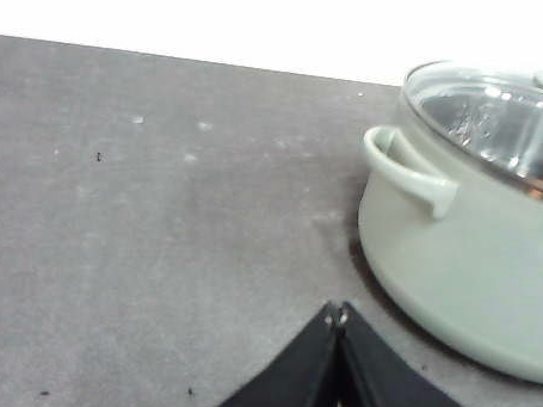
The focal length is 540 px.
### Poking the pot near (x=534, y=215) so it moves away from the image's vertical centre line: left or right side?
left

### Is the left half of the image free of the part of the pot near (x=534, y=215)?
yes

